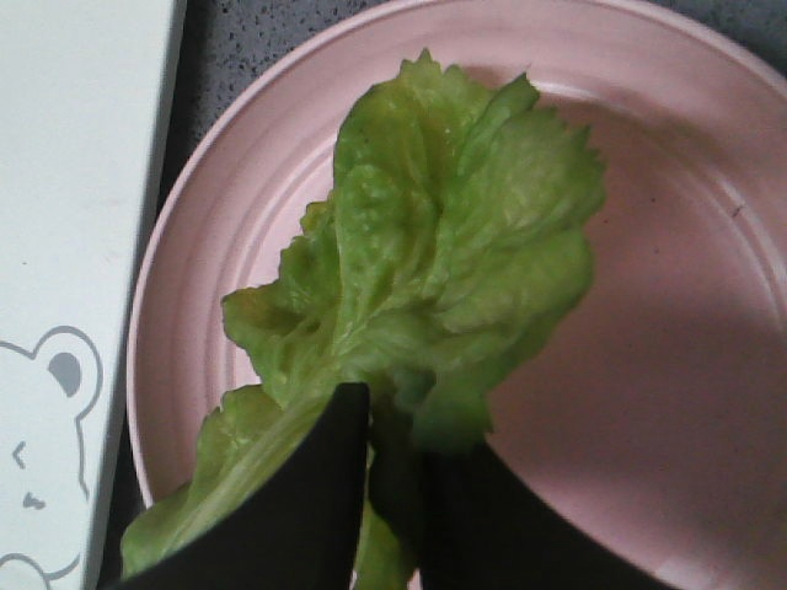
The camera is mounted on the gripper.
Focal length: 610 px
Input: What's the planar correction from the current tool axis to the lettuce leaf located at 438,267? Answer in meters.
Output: Go 0.009 meters right and 0.028 meters up.
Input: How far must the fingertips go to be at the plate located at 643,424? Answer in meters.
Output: 0.075 meters from the fingertips.
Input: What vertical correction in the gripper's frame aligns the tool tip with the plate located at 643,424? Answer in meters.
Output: Go 0.021 meters down.
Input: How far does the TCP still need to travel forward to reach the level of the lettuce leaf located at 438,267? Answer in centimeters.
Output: 1.6 centimeters forward.
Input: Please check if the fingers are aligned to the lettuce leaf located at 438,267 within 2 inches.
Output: Yes.
